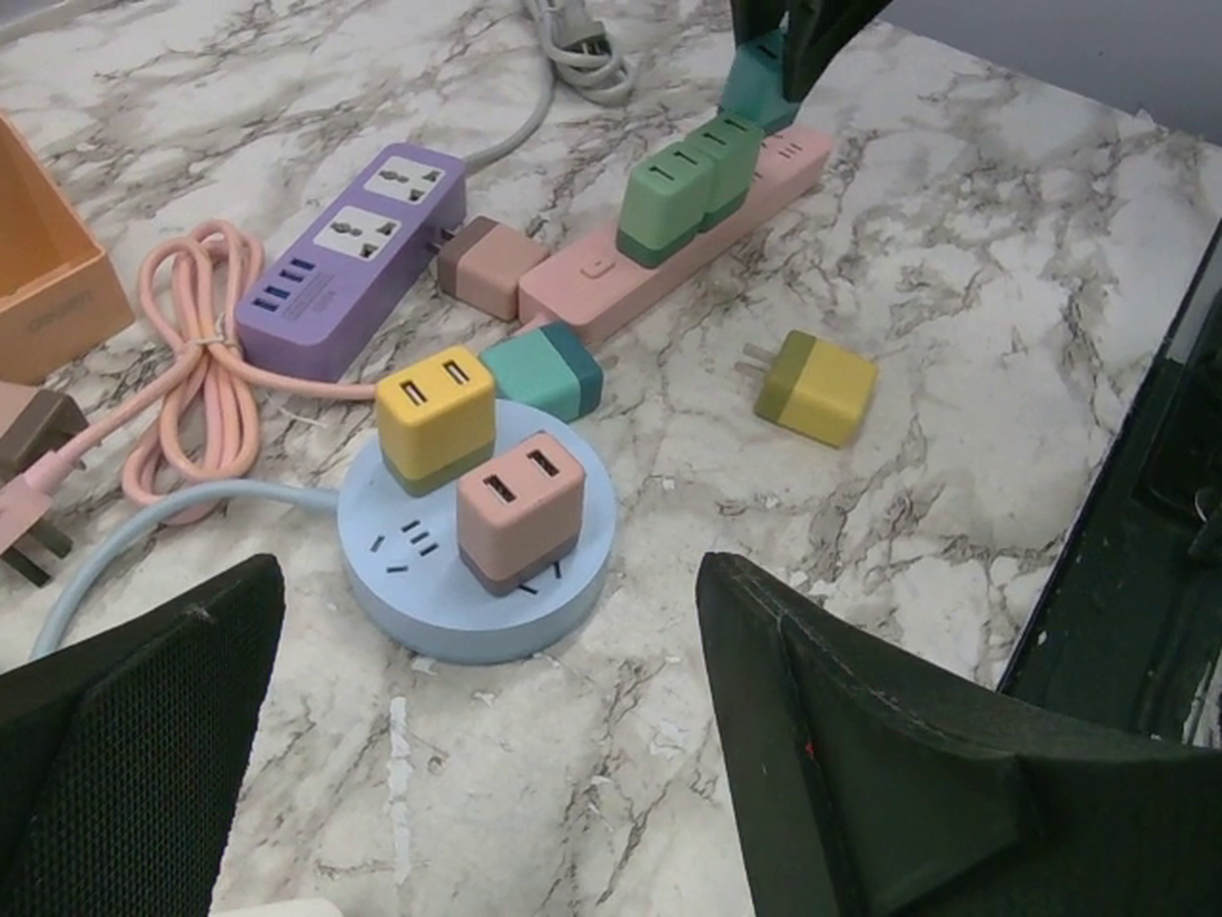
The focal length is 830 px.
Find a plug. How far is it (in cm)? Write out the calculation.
Location: (520, 495)
Edge pixels: (460, 549), (583, 472)
Span in pixels = sqrt((583 - 460)**2 + (549 - 472)**2) = 145 px
True span ~ 4.9 cm
Depth = focal length * true span / span in pixels = 830 * 4.9 / 145 = 28.0 cm
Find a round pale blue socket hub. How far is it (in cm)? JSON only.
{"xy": [424, 600], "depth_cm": 29.7}
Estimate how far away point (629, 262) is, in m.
0.41
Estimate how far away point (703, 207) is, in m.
0.41
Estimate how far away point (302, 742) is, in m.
0.29
